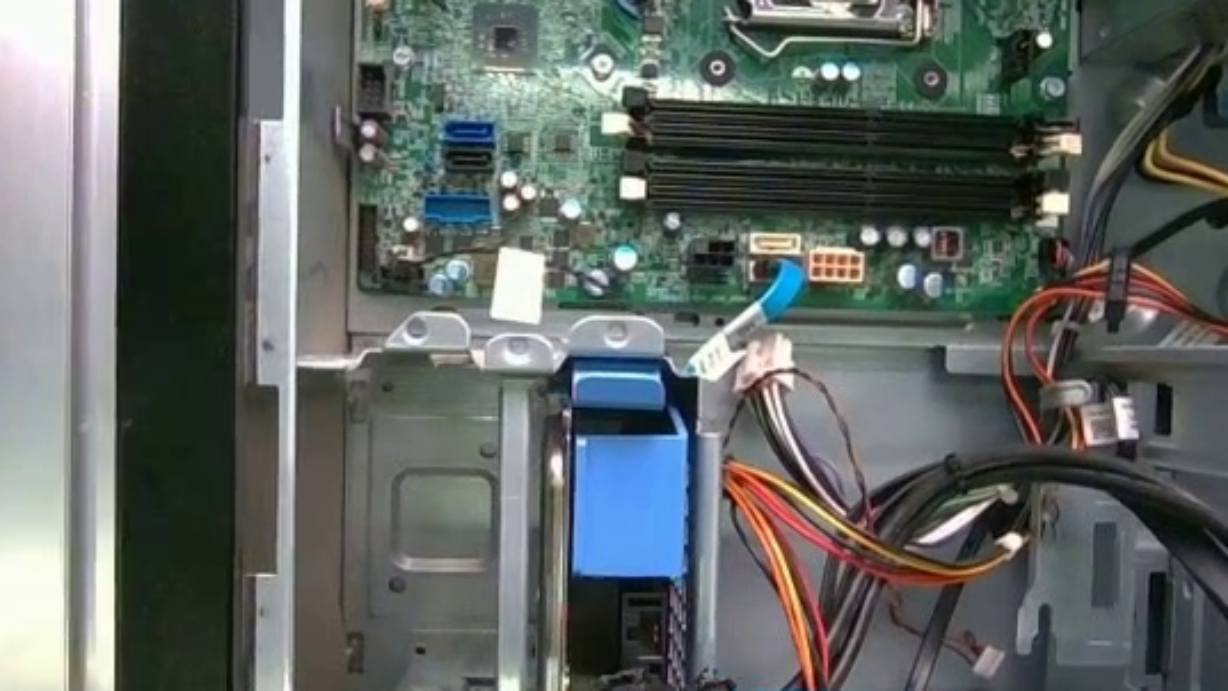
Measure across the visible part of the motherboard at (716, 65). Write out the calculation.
True size: about 24.7 cm
Edge pixels: (357, 65), (1069, 65)
Apparent size = 1069 - 357 = 712 px
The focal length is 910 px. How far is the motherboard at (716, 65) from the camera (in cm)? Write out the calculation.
Distance from the camera = focal length * true size / apparent size = 910 * 24.7 / 712 = 31.6 cm
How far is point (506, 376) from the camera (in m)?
0.168
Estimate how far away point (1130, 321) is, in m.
0.285
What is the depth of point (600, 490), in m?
0.168
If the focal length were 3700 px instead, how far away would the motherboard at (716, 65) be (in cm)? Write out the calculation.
Distance from the camera = focal length * true size / apparent size = 3700 * 24.7 / 712 = 128.4 cm
